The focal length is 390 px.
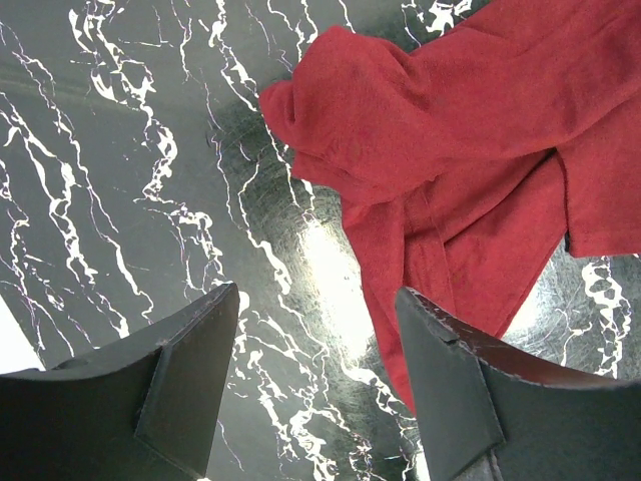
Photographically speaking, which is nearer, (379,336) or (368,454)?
(379,336)

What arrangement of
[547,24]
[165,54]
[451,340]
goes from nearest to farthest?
[451,340] → [547,24] → [165,54]

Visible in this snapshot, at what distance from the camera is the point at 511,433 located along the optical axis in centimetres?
6.2

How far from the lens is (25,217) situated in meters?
0.380

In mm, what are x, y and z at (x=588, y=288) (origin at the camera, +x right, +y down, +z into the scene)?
(221, 36, 321)

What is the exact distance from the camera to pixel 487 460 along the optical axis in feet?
0.236

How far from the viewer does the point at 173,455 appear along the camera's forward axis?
89mm

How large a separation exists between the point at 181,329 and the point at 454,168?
269mm

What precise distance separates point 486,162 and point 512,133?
2.8 cm

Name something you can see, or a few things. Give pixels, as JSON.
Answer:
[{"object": "shirt", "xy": [450, 130]}]

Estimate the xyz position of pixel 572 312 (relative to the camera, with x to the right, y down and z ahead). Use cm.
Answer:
(21.2, 5.7, 32.7)

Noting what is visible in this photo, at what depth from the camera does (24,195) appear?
14.74 inches

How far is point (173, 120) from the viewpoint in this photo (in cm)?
33.8

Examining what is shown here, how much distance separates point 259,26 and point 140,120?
13.2 cm

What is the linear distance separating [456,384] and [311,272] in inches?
10.52

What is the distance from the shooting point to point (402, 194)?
30.6cm

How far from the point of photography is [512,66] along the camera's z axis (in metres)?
0.288

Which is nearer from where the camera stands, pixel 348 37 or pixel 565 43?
pixel 348 37
